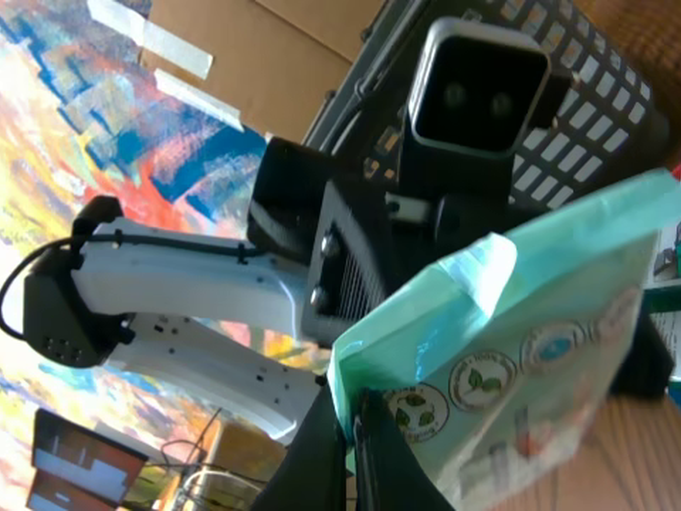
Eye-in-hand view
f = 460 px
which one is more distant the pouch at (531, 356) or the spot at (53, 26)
spot at (53, 26)
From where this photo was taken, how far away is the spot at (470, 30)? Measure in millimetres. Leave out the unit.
159
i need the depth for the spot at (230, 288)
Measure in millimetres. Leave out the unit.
321
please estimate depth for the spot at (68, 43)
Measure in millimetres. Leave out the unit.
856
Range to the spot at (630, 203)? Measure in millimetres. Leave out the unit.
98
